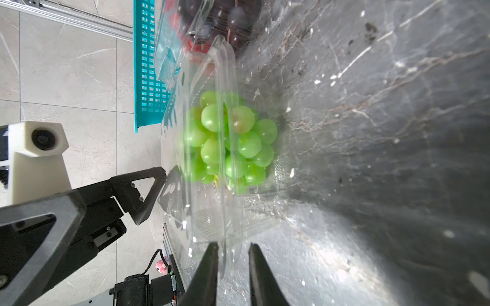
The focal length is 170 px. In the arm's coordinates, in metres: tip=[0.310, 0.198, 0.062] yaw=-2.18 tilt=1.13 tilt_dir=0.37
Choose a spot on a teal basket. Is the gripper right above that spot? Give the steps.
Teal basket: pixel (152, 96)
Spot straight below the gripper: (302, 233)
Offset right in the image ≈ -0.321 m
Offset up in the image ≈ 0.184 m
Image right, in the arm's axes = (cos(yaw), sin(yaw)) = (cos(-2.18), sin(-2.18)) = (-0.572, -0.820)
Image up, in the arm's axes = (-sin(yaw), cos(yaw)) = (0.820, -0.572)
Move = offset right × image right + offset up × image up = -0.321 × (-0.572, -0.820) + 0.184 × (0.820, -0.572) = (0.334, 0.158) m
Target = tip + move = (0.310, 0.198) + (0.334, 0.158) = (0.644, 0.356) m
Length of the move = √(0.334² + 0.158²) = 0.369 m
Lined up (within 0.02 m)? 0.369 ≥ 0.02, so no
